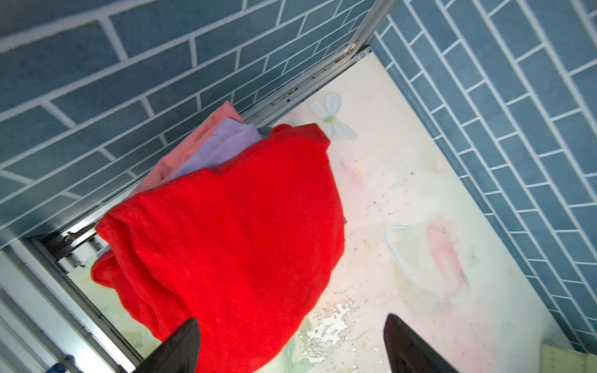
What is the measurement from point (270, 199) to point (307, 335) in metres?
0.252

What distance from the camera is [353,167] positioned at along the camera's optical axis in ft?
1.454

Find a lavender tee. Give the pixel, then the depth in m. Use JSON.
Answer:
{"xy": [223, 145], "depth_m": 0.246}

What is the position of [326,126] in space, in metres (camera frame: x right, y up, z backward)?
(0.068, 0.130, -0.436)

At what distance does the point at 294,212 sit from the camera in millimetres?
253

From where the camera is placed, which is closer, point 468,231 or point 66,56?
point 66,56

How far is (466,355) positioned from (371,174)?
1.448 ft

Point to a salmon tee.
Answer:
[193,142]

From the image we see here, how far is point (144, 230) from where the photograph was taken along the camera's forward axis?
0.651ft

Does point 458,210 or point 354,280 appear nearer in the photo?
point 354,280

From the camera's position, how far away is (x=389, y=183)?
470mm

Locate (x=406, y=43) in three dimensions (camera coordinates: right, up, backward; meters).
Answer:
(0.245, 0.306, -0.454)

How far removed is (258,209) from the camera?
23.9 centimetres

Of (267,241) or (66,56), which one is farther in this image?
(267,241)

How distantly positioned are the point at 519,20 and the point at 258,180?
18.53 inches

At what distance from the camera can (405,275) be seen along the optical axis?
44.6 centimetres

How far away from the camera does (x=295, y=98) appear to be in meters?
0.441

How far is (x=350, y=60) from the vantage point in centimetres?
49.7

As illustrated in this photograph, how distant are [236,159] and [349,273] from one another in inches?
11.73
